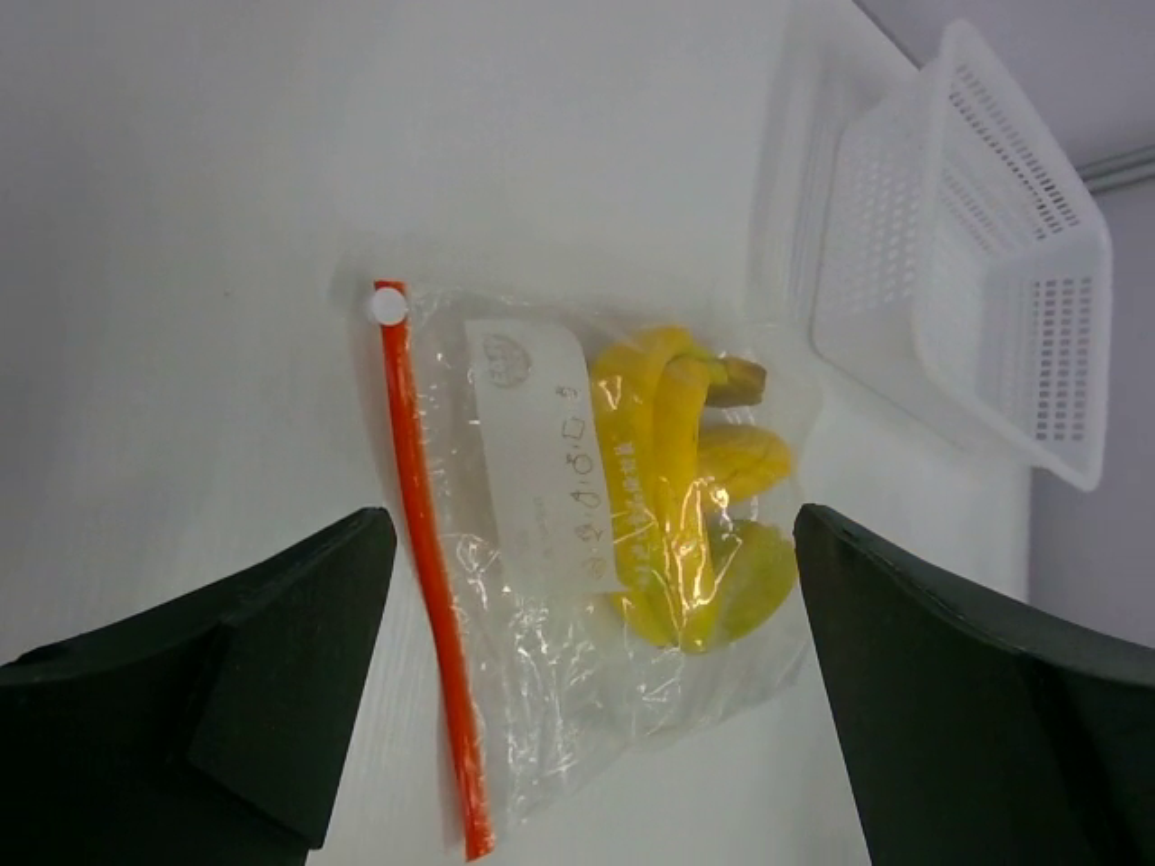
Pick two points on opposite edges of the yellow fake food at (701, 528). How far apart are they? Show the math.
Real size ~ 17.0 cm
Endpoints: (682, 329), (713, 647)
Apparent size = sqrt((713 - 682)**2 + (647 - 329)**2) = 320 px
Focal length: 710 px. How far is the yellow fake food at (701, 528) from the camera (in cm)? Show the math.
Distance from the camera = focal length * real size / apparent size = 710 * 17.0 / 320 = 37.7 cm
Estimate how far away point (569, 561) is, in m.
0.336
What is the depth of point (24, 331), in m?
0.237
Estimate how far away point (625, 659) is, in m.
0.397
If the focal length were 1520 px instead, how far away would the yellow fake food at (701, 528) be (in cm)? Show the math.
Distance from the camera = focal length * real size / apparent size = 1520 * 17.0 / 320 = 80.8 cm
